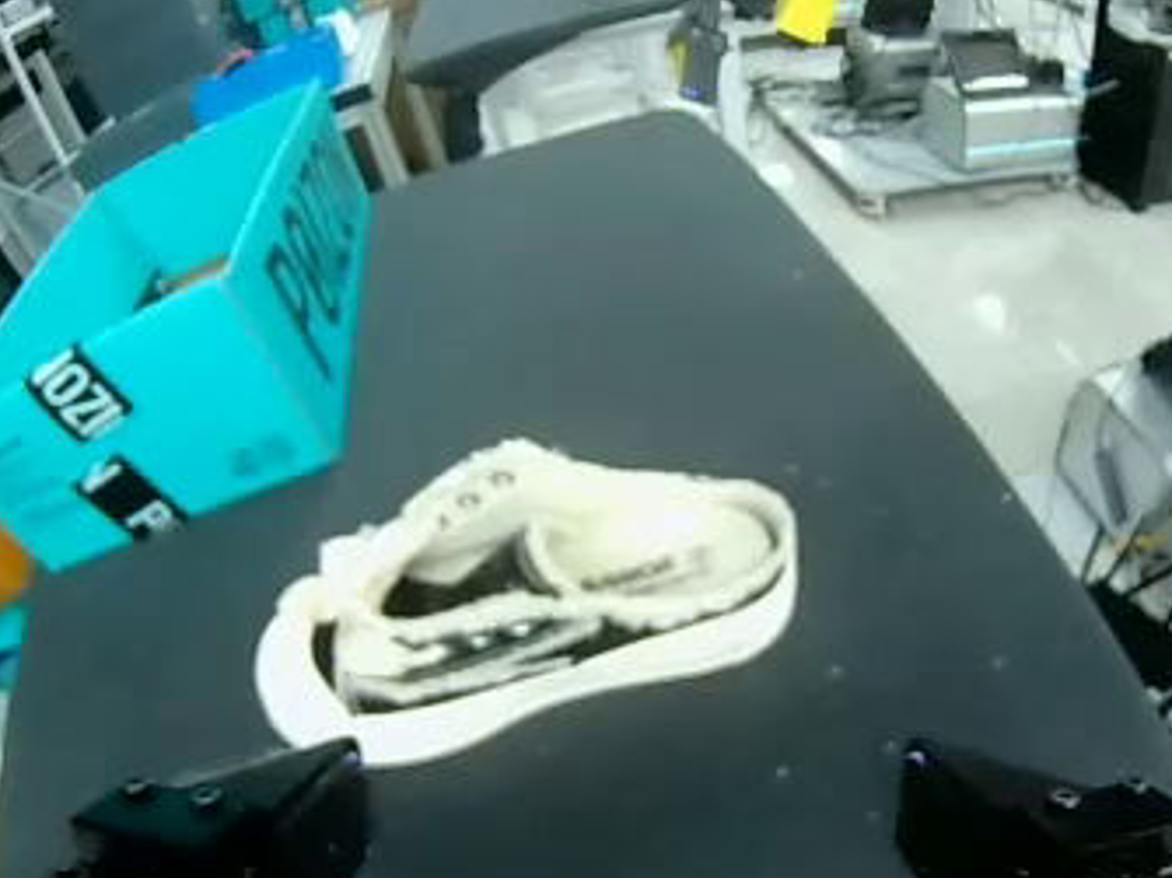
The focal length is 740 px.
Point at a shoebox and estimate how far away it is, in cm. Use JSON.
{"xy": [162, 372], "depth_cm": 36.9}
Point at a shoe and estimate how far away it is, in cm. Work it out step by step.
Location: (544, 578)
Endpoints: (479, 454), (556, 701)
Size in the image = sqrt((556 - 479)^2 + (701 - 454)^2) = 259 px
Real size ≈ 11.3 cm
Depth = focal length * real size / size in the image = 740 * 11.3 / 259 = 32.3 cm
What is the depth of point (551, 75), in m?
1.25
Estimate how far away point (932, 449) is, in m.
0.39
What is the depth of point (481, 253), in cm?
59.7
